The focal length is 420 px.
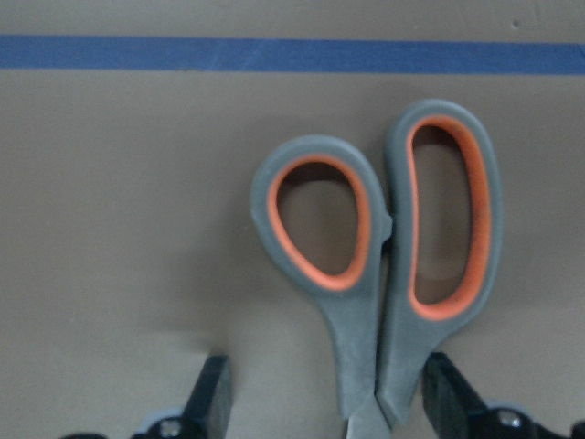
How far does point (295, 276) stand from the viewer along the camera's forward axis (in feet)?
0.45

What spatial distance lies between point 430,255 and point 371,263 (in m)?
0.02

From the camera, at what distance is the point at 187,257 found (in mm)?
141

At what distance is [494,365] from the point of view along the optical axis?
0.15 metres

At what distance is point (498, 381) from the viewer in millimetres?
152

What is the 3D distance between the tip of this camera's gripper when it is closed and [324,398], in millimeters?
12

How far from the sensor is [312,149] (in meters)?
0.14

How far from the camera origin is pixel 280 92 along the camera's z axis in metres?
0.14

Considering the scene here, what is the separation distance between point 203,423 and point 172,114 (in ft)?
0.30

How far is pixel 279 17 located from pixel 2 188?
0.339ft

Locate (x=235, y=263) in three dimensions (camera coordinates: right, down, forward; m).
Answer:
(-0.020, 0.014, 0.142)

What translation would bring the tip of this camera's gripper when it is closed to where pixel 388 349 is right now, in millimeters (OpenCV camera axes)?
(19, -15, -20)

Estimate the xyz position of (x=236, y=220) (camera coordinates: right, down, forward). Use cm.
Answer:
(-1.9, 0.0, 14.0)

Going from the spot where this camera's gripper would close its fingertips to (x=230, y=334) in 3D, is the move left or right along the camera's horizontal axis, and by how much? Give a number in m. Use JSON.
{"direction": "left", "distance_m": 0.034}

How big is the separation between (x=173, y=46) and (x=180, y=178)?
4.1cm

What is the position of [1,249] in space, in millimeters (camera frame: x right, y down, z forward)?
(-95, 9, 138)

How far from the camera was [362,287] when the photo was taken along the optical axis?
136mm

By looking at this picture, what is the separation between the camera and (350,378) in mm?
141

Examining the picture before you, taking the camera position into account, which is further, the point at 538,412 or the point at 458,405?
the point at 538,412

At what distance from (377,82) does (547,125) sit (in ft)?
0.19

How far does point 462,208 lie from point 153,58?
11.1 cm

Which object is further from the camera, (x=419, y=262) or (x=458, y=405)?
(x=419, y=262)

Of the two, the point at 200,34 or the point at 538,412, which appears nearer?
the point at 200,34

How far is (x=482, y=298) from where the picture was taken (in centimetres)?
14.5
